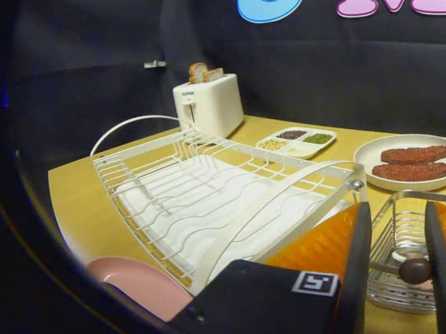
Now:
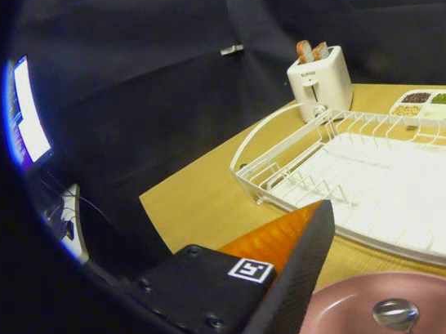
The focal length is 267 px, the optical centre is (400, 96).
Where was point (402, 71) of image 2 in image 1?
[293, 107]
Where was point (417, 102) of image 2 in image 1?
[289, 138]
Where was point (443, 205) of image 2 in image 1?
[239, 243]
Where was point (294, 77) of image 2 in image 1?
[177, 95]
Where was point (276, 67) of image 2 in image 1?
hidden
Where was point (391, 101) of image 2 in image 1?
[267, 135]
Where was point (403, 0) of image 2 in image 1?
[305, 34]
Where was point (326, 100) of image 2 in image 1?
[201, 121]
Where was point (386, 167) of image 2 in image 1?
[218, 195]
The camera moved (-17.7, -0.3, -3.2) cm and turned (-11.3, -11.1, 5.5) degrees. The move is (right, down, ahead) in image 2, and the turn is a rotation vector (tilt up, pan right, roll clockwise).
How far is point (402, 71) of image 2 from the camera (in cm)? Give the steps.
Same point in image 1: (293, 107)
Lens distortion: too large to triangulate
Depth ≈ 83.8 cm
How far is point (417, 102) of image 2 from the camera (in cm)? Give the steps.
Same point in image 1: (289, 138)
Lens distortion: too large to triangulate
Depth ≈ 64.8 cm
